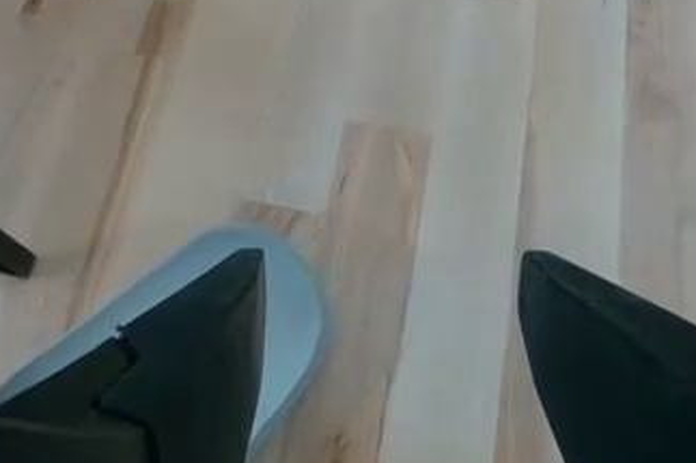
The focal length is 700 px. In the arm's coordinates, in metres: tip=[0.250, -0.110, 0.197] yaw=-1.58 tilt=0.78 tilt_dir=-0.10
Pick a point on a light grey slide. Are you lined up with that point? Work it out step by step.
Light grey slide: at (294, 315)
Going straight down, the gripper lands at: (317, 403)
Gap right in the image ~ -0.011 m
Gap up in the image ~ 0.030 m
Image right, in the arm's axes = (cos(yaw), sin(yaw)) = (cos(-1.58), sin(-1.58)) = (-0.009, -1.000)
Image up, in the arm's axes = (-sin(yaw), cos(yaw)) = (1.000, -0.009)
Move = gap right * image right + gap up * image up = -0.011 * (-0.009, -1.000) + 0.030 * (1.000, -0.009) = (0.030, 0.011) m
Goal = tip + move = (0.250, -0.110) + (0.030, 0.011) = (0.280, -0.099) m
Distance to move = sqrt(0.030**2 + 0.011**2) = 0.032 m
Lined up (within 0.02 m)? 0.032 >= 0.02, so no
